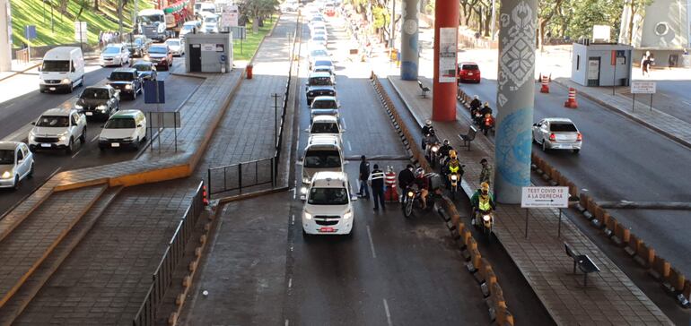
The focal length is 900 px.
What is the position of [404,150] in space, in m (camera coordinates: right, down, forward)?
(2.53, -0.56, 38.91)

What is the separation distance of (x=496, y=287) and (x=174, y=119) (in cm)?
1755

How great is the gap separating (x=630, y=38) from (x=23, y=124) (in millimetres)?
50331

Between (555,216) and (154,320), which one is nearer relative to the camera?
(154,320)

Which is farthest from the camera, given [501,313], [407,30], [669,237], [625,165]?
[407,30]

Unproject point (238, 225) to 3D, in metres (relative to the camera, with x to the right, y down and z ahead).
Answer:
(-3.21, 1.87, 27.03)

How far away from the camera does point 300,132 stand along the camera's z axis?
1694 inches

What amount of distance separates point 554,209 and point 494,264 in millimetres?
5781

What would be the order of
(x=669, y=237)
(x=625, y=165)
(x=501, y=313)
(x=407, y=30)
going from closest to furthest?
1. (x=501, y=313)
2. (x=669, y=237)
3. (x=625, y=165)
4. (x=407, y=30)

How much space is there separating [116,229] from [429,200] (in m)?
9.73

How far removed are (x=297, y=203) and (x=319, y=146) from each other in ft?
9.45

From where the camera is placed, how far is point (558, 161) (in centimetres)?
3628

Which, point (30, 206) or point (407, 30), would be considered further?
point (407, 30)

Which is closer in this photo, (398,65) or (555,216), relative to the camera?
(555,216)

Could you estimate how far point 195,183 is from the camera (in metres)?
31.7

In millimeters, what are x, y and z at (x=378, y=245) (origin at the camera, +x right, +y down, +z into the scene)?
(908, 2301, 25031)

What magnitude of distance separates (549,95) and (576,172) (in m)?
24.0

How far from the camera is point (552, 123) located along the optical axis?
37.9 metres

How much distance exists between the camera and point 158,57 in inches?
2687

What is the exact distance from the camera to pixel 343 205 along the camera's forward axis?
83.8 feet

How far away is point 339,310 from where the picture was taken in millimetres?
20000

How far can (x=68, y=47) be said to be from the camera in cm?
5409

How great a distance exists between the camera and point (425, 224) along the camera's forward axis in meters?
27.3
